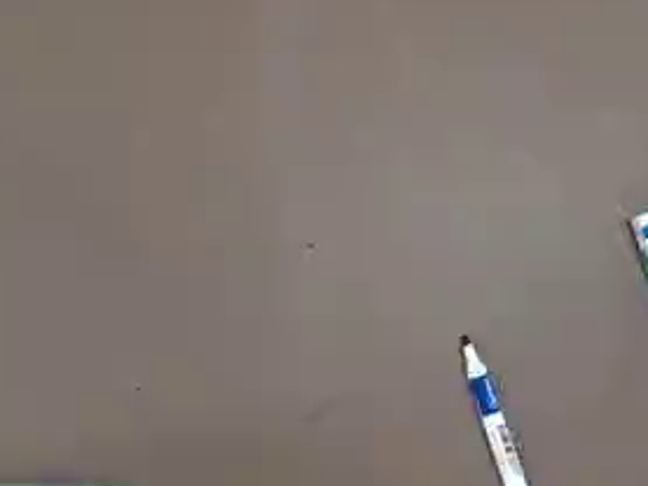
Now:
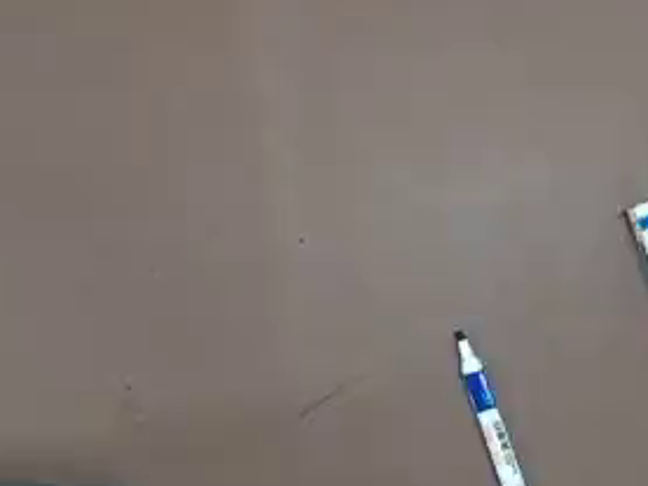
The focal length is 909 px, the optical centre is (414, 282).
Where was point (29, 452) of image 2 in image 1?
[39, 451]
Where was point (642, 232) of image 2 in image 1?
[645, 241]
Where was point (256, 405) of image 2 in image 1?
[264, 407]
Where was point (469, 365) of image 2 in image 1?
[474, 370]
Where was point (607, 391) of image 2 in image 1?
[609, 397]
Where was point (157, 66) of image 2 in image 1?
[171, 74]
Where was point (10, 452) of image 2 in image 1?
[21, 451]
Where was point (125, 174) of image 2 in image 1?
[137, 179]
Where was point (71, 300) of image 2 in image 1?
[83, 302]
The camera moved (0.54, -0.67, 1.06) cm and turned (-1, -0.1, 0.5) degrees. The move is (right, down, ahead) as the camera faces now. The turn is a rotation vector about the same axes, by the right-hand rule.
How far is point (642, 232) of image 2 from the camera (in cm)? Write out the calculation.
Match in image 1: (645, 241)
Lens distortion: small
Corrected for the turn = (645, 241) rotated by (1, 0.1, -0.5) degrees = (646, 223)
Disparity in y = 223 − 232 = -9 px, too small to triangulate
Depth by eye ≈ 63.6 cm
